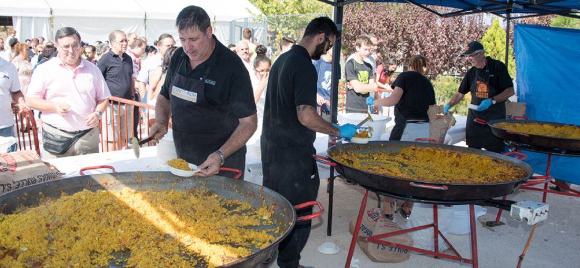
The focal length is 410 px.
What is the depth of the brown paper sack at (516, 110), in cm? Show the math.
Edge pixels: (505, 109), (526, 109)
Actual size ~ 32.1 cm
Size in the image = 526 - 505 = 21 px
Distance = focal length * actual size / size in the image = 410 * 32.1 / 21 = 626.7 cm
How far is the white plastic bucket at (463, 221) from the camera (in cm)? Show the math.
Edge pixels: (447, 232), (486, 209)
Actual size ~ 44.9 cm
Size in the image = sqrt((486 - 447)**2 + (232 - 209)**2) = 45 px
Distance = focal length * actual size / size in the image = 410 * 44.9 / 45 = 409.1 cm
